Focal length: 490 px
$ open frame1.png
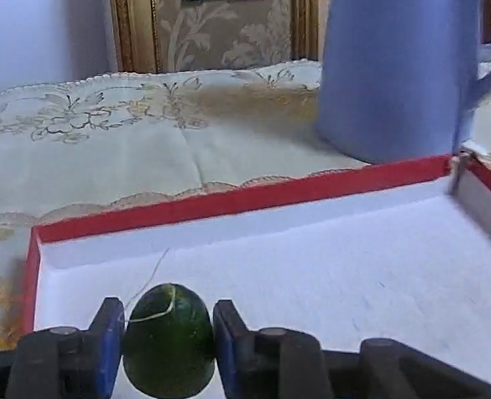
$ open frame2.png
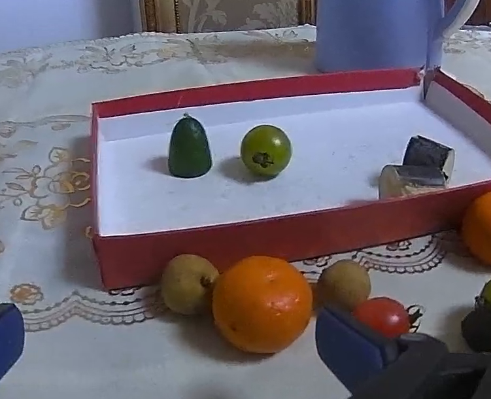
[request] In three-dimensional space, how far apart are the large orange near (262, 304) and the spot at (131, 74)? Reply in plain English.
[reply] Looks like 414 mm.
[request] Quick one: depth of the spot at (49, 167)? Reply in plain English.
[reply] 351 mm, roughly.
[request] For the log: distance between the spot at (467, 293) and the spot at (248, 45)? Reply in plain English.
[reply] Best guess: 483 mm.
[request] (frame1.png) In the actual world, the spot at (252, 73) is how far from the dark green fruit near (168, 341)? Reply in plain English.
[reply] They're about 525 mm apart.
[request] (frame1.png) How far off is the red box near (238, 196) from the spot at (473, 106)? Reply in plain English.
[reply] Close to 231 mm.
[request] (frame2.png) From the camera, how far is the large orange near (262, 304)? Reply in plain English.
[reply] About 195 mm from the camera.
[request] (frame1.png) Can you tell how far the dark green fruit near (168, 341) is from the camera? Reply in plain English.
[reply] Looks like 128 mm.
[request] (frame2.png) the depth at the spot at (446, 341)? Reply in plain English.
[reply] Approximately 212 mm.
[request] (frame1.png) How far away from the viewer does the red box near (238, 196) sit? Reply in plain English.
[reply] About 312 mm from the camera.
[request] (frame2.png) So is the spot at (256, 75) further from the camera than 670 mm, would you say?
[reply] nope
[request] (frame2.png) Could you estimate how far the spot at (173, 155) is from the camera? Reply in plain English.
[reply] 332 mm, roughly.
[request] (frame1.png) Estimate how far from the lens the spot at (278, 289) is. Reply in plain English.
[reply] The depth is 283 mm.
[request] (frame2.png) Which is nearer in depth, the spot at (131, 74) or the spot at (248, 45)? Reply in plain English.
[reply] The spot at (131, 74).
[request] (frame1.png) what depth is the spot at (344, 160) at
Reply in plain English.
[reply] 425 mm or so.
